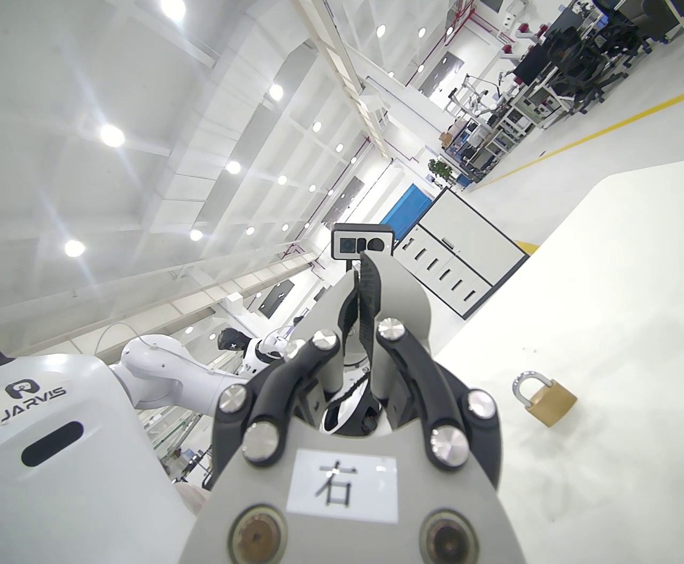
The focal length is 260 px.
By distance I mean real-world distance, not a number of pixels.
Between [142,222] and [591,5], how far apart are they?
731.9 centimetres

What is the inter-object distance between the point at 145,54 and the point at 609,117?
516.8 centimetres

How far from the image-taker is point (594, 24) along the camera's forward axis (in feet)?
9.911

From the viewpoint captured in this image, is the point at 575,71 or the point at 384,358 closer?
the point at 384,358

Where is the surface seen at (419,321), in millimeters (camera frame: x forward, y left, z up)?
(108, -32, -24)

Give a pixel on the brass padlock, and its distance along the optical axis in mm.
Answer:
[545, 397], 248 mm

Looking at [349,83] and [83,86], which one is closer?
[83,86]

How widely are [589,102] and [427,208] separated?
3556mm

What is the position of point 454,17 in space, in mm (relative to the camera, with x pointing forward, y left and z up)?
(5975, -2717, 6127)

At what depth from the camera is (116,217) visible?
3628 millimetres

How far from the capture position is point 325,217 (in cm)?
769.9

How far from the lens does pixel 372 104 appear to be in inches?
214.71

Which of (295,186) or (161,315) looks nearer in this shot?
(161,315)

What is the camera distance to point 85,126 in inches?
94.14

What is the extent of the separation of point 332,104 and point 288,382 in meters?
6.709

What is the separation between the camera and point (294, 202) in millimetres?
6754

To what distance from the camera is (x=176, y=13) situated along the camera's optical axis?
239.3 centimetres

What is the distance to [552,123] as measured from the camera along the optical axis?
14.548 feet
